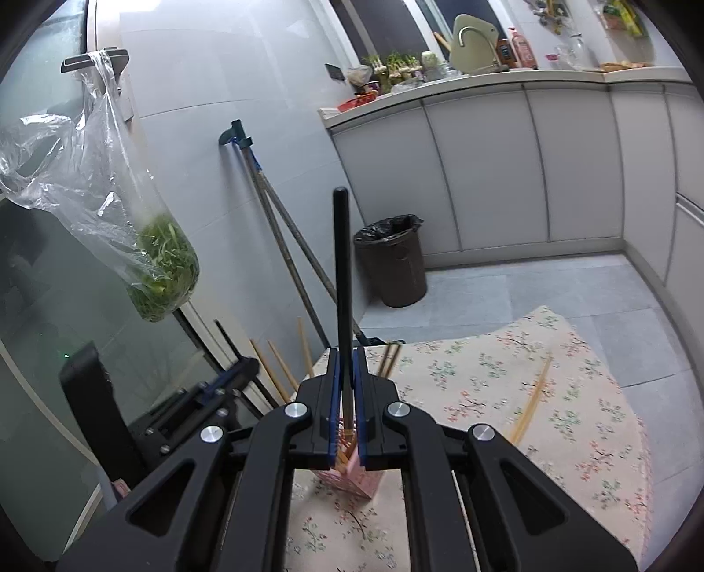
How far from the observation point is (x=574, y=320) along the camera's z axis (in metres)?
0.635

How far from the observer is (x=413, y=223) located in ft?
3.216

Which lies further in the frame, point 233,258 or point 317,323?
point 317,323

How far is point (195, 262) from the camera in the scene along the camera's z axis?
0.252 metres

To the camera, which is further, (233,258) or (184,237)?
(233,258)

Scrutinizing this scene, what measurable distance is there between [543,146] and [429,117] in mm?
451

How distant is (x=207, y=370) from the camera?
15.30 inches

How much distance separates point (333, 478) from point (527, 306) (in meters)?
0.846

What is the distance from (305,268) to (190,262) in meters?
0.569

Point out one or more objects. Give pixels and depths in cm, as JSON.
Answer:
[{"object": "pink slotted plastic basket", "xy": [352, 477], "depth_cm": 23.4}, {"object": "dark bin", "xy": [391, 263], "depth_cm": 96.6}, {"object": "floral-clothed bench", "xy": [505, 417], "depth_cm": 29.1}]

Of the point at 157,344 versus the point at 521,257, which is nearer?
the point at 157,344

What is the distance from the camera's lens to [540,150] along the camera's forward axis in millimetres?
706

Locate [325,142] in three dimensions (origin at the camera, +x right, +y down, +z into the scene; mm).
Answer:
(-86, -593, 966)

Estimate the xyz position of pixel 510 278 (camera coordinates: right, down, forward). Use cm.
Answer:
(65.2, -5.1, 94.3)

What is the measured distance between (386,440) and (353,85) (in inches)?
67.61

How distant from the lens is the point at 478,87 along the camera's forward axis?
2.209 feet

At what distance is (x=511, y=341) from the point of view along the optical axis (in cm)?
37.8

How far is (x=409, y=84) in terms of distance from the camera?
1112 mm
